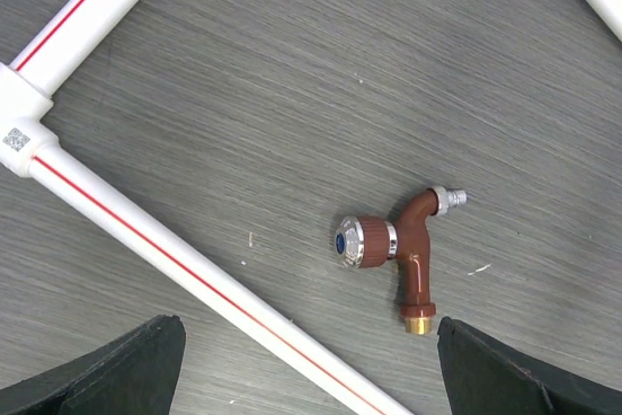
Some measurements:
> Does nudging the copper faucet located at (367, 241) on its right side, as the camera sees it, move it closer or farther, relative to the low white frame pipe located at (1, 114)?
closer
> Suppose each object is pasted where the other one was. Is the copper faucet located at (367, 241) now to the right or left of the low white frame pipe located at (1, 114)?
left
